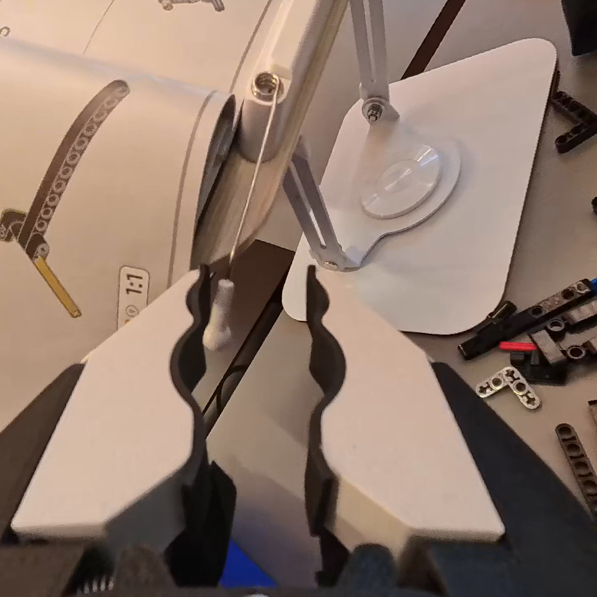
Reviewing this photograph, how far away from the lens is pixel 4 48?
14.2cm

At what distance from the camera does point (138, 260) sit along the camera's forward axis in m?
0.15

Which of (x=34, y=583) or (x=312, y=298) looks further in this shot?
(x=312, y=298)

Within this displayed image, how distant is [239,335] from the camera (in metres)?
0.38

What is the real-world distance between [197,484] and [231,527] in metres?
0.24

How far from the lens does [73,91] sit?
14.0cm

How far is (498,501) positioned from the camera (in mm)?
68

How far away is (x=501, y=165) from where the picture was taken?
0.30m

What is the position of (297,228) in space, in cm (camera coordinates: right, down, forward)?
(-0.3, -6.0, 39.9)

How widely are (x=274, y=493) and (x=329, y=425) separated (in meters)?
0.24

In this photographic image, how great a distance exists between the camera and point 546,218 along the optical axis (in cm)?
27.3

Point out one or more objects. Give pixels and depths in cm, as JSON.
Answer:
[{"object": "instruction booklet", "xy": [52, 191], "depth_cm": 14.1}, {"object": "white stand", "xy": [417, 191], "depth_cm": 32.4}]

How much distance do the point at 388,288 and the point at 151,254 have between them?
0.20m

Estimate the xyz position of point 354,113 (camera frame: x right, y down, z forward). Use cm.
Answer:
(4.8, -16.6, 41.7)

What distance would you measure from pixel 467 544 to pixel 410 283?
24.8 centimetres

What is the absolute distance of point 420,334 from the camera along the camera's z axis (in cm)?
28.6
